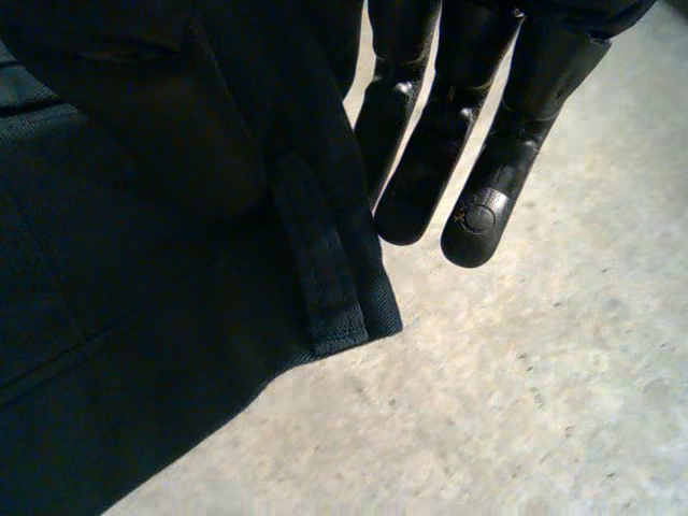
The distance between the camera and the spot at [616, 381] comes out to 794 mm.
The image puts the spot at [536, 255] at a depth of 850 mm.
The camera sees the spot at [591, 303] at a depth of 831 mm.
